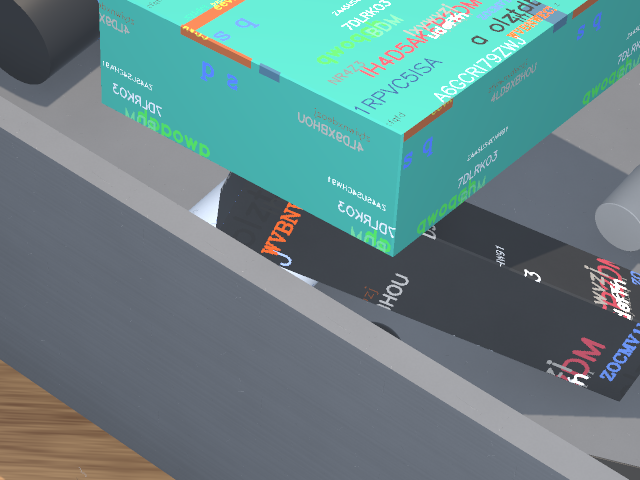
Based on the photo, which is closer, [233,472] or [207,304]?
[207,304]

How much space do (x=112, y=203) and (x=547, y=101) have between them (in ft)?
0.648

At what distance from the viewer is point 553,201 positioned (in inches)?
39.13

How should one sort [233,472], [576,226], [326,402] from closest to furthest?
[326,402] → [233,472] → [576,226]

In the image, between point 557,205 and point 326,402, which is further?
point 557,205

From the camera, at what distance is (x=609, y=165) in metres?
1.011

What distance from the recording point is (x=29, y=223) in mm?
824

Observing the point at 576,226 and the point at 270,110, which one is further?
the point at 576,226

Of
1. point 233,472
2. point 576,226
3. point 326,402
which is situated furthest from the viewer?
point 576,226

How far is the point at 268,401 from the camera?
0.784 m

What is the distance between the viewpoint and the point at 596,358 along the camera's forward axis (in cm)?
88.5

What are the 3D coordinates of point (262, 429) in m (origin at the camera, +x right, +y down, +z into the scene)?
(-0.023, 0.077, 0.801)

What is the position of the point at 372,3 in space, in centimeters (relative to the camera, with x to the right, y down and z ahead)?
(2.2, -9.8, 82.1)

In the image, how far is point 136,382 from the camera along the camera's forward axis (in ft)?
2.785

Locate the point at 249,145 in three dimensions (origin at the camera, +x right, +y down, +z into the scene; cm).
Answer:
(-2.9, -3.9, 81.0)

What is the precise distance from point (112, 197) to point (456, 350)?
229mm

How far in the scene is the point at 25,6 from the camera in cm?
100.3

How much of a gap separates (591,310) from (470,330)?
0.177 ft

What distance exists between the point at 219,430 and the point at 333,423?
0.266 ft

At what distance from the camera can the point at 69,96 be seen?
1040 mm

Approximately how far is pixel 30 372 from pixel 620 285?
273 mm

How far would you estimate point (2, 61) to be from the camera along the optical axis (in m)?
1.046

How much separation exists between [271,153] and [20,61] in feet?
0.901
